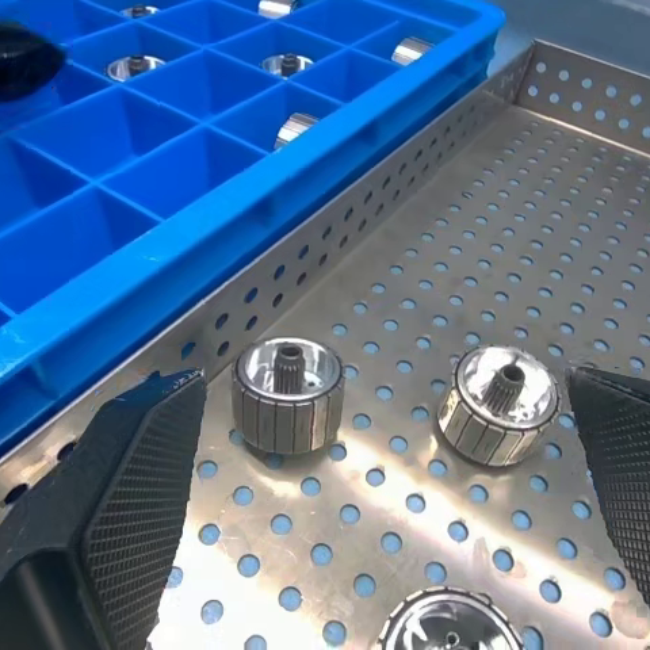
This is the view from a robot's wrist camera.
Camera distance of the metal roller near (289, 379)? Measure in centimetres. 17.1 centimetres from the camera.
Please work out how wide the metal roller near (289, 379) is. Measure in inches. I'd estimate 1.4 inches.
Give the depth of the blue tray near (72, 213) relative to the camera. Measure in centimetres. Roughly 19.8 centimetres from the viewpoint.
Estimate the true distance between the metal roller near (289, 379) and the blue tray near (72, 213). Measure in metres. Straight line: 0.106 metres.
